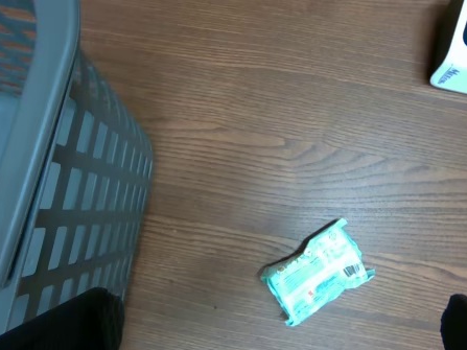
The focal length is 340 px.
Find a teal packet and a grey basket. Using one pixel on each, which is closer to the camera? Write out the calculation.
Teal packet: pixel (306, 280), depth ≈ 38.3 cm
Grey basket: pixel (49, 149), depth ≈ 15.2 cm
Comparison: 15.2 < 38.3
Closer to the camera: grey basket
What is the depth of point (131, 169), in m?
0.305
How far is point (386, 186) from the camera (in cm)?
42.7
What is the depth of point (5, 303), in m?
0.149
